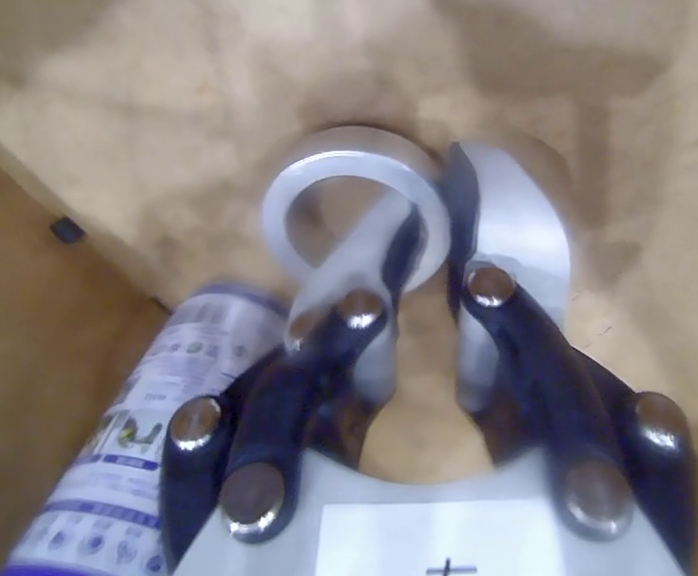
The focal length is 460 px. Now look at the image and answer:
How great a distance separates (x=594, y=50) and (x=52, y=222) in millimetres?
209

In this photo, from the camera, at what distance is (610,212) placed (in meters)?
0.15

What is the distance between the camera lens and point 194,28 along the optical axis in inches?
5.36

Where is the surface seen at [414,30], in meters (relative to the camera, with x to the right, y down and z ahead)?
(0.017, -0.074, 0.122)

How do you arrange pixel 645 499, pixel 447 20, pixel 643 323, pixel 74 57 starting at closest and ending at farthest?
pixel 645 499, pixel 447 20, pixel 74 57, pixel 643 323

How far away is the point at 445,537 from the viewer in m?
0.07

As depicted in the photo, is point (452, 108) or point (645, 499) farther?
point (452, 108)

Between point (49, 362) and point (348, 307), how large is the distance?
14.8 cm

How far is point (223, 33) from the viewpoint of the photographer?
0.14 m

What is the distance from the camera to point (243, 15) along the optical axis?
0.13 meters

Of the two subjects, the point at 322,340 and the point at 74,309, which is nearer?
the point at 322,340

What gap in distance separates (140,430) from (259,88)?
11.5cm

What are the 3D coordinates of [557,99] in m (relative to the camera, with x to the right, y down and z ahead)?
(0.063, -0.057, 0.125)

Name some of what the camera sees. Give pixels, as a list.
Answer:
- pale ring (281, 209)

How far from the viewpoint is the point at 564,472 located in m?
0.07

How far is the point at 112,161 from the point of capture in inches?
6.92

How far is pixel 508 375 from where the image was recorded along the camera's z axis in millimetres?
86

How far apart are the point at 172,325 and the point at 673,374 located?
212 millimetres
